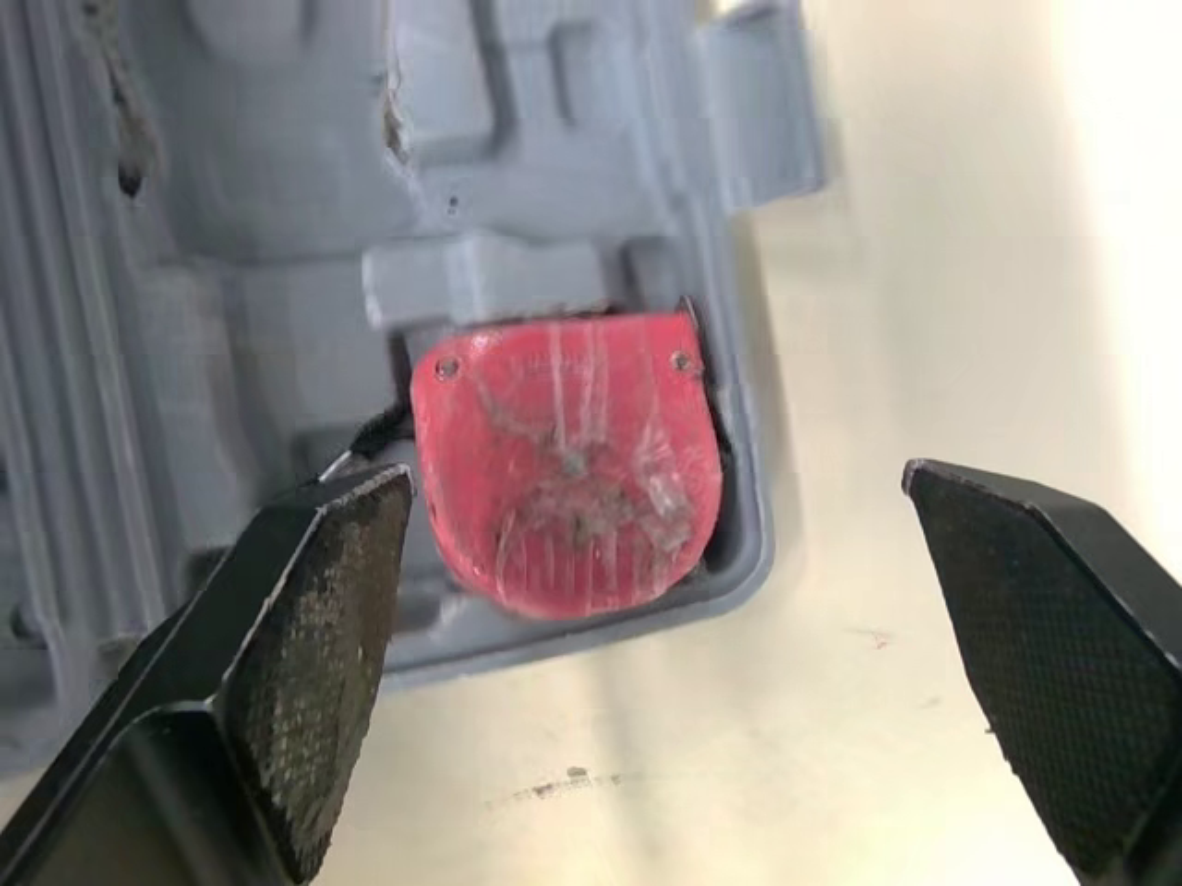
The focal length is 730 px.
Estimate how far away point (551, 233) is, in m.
0.161
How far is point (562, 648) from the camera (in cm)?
14.7
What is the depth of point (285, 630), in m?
0.063
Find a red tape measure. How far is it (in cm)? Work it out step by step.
Location: (564, 480)
Opposite edges: (549, 320), (591, 616)
Apparent span = √((591 − 549)² + (616 − 320)²) = 299 px
Physical span ≈ 5.8 cm
Depth = focal length × physical span ÷ apparent span = 730 × 5.8 ÷ 299 = 14.2 cm
